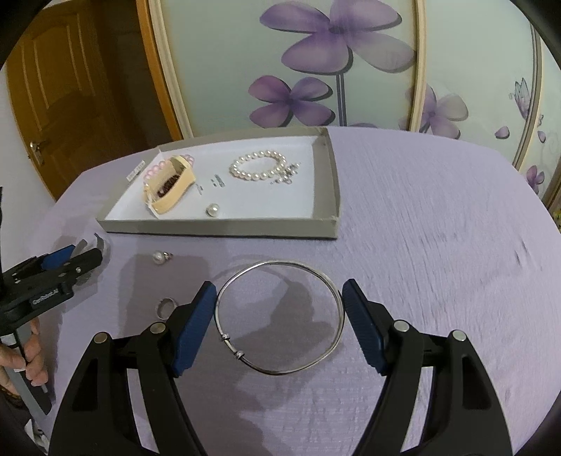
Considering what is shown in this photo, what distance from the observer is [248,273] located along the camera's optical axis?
0.171 metres

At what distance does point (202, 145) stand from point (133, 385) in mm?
341

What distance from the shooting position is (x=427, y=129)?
2.044 feet

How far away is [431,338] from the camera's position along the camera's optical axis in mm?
65

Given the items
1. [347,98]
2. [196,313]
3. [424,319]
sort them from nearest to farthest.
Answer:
[196,313] → [424,319] → [347,98]

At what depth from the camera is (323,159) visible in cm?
26.5

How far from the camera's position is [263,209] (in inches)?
8.60

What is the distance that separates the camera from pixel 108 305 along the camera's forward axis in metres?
0.155

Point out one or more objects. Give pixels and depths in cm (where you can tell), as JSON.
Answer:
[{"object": "tray", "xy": [217, 230], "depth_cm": 18.9}, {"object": "thin silver bangle", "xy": [281, 368]}]

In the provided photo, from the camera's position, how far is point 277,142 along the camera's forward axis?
1.010 feet

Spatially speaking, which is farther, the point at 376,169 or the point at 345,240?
the point at 376,169

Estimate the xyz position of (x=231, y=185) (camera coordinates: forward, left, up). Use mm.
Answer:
(254, 58, 51)

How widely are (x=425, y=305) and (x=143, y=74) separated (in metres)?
2.517

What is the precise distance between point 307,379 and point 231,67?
74.3cm

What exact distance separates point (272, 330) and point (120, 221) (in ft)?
0.674

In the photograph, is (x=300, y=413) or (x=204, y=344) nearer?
(x=300, y=413)

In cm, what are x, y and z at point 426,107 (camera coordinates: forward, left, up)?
(55.6, -52.8, 43.6)

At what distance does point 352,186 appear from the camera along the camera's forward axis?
231 millimetres
